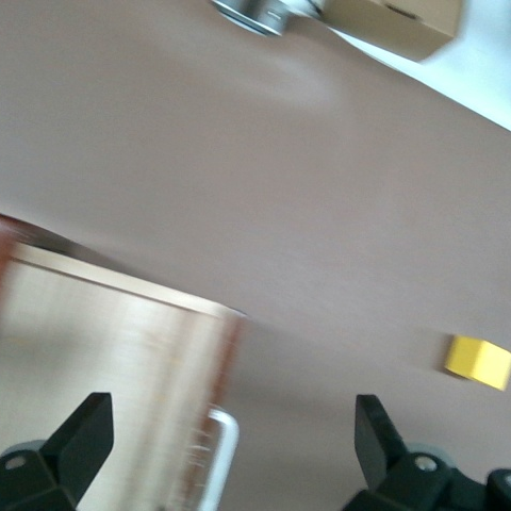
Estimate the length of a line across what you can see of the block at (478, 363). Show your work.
Actual size ≈ 5.2 cm
Opposite edges: (473, 379), (487, 341)
Apparent size = √((487 − 473)² + (379 − 341)²) = 40 px
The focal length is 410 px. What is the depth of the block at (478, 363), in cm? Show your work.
Depth = focal length × actual size ÷ apparent size = 410 × 5.2 ÷ 40 = 53.3 cm
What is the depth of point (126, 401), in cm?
32.2
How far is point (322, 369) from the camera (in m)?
0.503
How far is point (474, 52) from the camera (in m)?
0.578
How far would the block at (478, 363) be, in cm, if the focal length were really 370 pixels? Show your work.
Depth = focal length × actual size ÷ apparent size = 370 × 5.2 ÷ 40 = 48.1 cm
